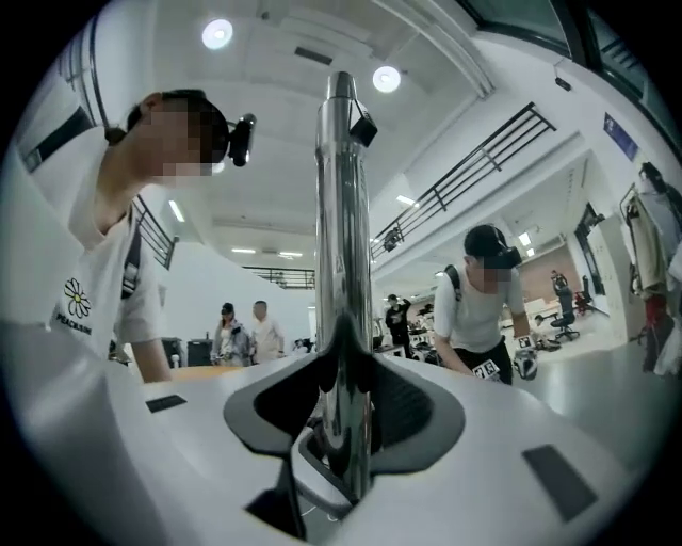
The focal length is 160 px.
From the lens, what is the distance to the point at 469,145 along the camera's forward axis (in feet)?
7.41

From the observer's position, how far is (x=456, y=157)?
2570mm

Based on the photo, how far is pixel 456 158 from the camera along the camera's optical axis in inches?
101.42

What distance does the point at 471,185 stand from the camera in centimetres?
239.7

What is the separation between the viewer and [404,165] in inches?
150.57

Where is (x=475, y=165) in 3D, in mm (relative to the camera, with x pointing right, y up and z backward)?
(2522, 2157, -2257)

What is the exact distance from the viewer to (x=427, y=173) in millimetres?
3317

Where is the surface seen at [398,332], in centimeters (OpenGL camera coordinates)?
(102.2, -110.5, -301.4)

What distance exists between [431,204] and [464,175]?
970mm

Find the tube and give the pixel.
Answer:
(342,212)

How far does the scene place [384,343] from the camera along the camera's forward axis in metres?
2.62

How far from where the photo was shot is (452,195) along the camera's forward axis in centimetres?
280.2
